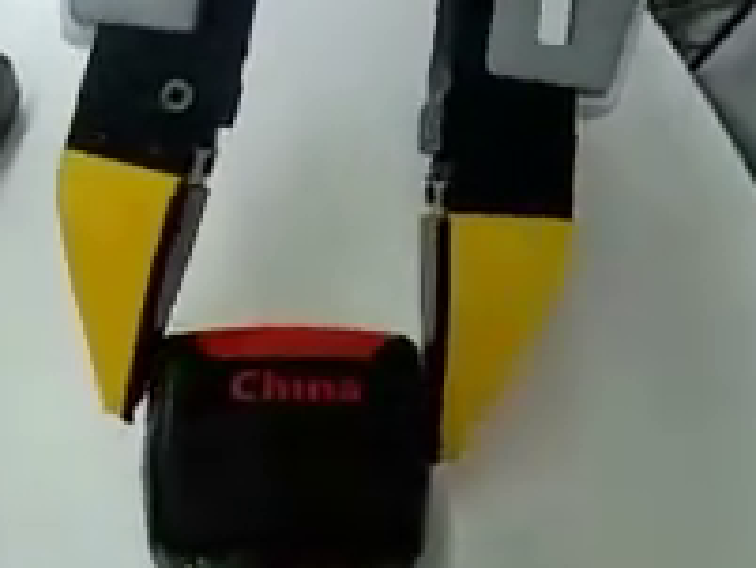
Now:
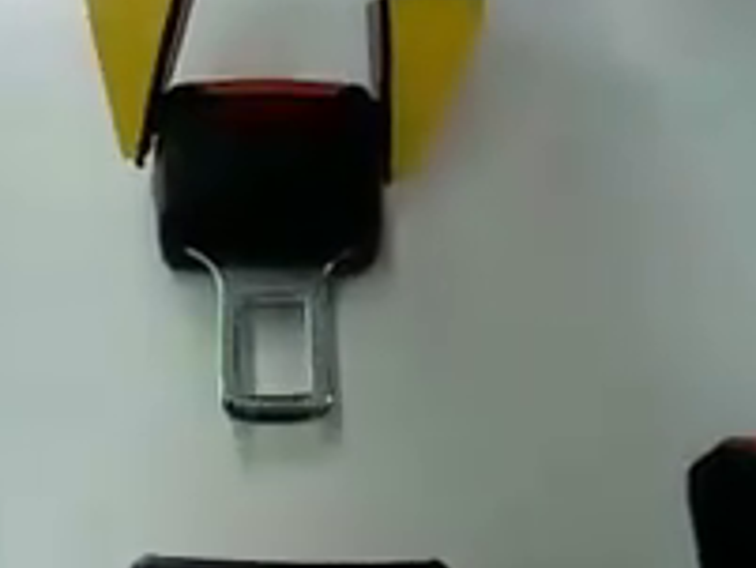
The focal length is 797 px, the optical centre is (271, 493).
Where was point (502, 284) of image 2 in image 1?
hidden
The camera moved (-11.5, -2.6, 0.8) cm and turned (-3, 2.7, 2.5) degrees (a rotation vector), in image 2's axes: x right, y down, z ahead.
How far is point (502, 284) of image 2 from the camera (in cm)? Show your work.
Same point in image 1: hidden, so can't triangulate
Estimated depth ≈ 17.4 cm
